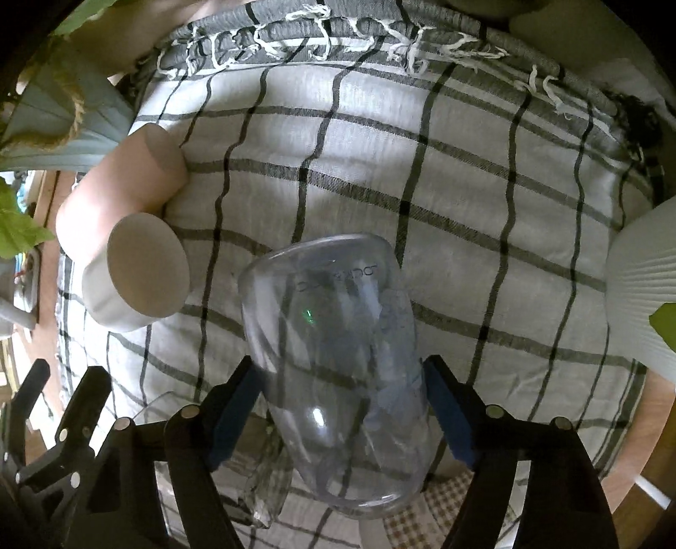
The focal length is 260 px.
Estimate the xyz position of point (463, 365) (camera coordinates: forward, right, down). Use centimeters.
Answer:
(13.5, 7.0, 4.3)

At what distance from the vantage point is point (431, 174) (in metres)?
0.135

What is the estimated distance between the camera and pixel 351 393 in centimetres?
8.4

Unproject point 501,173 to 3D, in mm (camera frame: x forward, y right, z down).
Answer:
(129, 100, -73)

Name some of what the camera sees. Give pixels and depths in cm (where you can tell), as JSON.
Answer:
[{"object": "clear plastic cup", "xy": [334, 359]}, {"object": "checked cloth", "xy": [465, 190], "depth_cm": 13.3}]

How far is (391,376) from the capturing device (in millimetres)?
88

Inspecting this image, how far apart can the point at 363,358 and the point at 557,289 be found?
0.456 ft

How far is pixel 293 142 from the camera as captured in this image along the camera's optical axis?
146 mm

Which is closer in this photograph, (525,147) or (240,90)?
(525,147)

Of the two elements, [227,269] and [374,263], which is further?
[227,269]

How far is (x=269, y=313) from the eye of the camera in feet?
0.278

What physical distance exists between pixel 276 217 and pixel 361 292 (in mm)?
89

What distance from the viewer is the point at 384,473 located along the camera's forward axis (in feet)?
0.279

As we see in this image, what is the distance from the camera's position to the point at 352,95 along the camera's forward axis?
5.46 inches

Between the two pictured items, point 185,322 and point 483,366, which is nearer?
point 483,366

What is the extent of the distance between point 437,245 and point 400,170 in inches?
1.92

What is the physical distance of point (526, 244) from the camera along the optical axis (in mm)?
128

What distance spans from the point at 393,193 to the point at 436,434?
5.80 inches
